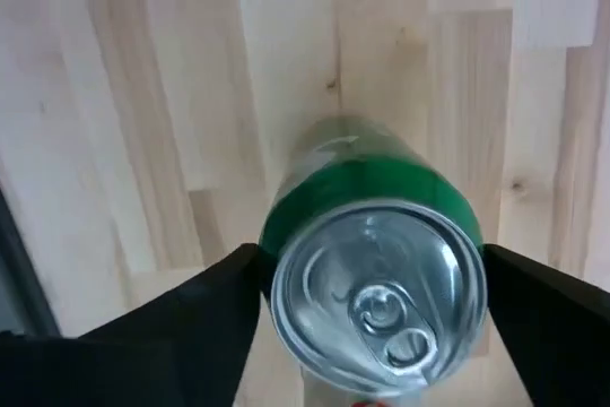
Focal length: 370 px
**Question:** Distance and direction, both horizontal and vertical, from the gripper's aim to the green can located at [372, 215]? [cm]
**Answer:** left 0.5 centimetres, up 2.2 centimetres

